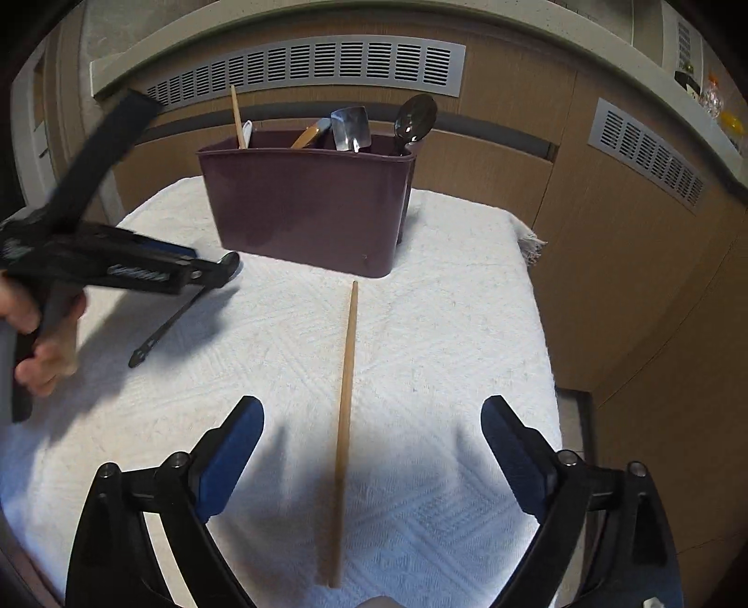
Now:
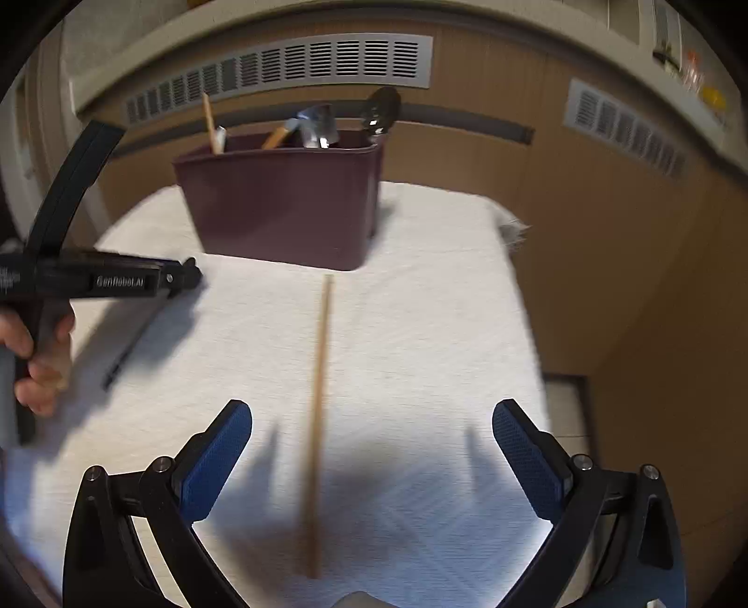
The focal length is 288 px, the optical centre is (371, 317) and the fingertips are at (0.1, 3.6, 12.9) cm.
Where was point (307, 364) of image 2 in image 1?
[331, 373]
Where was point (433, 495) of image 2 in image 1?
[454, 508]
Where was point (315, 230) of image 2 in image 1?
[345, 235]
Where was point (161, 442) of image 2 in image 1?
[176, 444]
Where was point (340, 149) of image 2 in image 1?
[376, 156]
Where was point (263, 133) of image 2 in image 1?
[294, 131]
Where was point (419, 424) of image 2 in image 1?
[444, 439]
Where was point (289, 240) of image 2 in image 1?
[316, 243]
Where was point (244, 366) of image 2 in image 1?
[265, 371]
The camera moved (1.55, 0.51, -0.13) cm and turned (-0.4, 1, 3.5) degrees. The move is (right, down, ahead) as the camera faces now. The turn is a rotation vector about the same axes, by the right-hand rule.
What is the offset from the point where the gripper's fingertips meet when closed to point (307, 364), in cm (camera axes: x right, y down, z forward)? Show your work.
Same point in image 1: (331, 373)
Lens distortion: too large to triangulate
Depth by eye ≈ 17.6 cm
Right of the camera = (x - centre x) * depth / focal length = (307 - 371) * 17.6 / 288 = -3.9 cm
Down from the camera = (y - centre y) * depth / focal length = (364 - 317) * 17.6 / 288 = 2.9 cm
From the fingertips = (right, down, depth) - fingertips = (-3.9, 2.9, 17.6) - (0.1, 3.6, 12.9) = (-4.0, -0.7, 4.7) cm
Between the fingers? no
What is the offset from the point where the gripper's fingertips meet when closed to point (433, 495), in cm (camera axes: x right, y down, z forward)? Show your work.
Same point in image 1: (454, 508)
Lens distortion: too large to triangulate
Depth by eye ≈ 12.4 cm
Right of the camera ≈ 3.1 cm
Down from the camera ≈ 9.0 cm
From the fingertips = (right, down, depth) - fingertips = (3.1, 9.0, 12.4) - (0.1, 3.6, 12.9) = (3.0, 5.4, -0.5) cm
Between the fingers? no
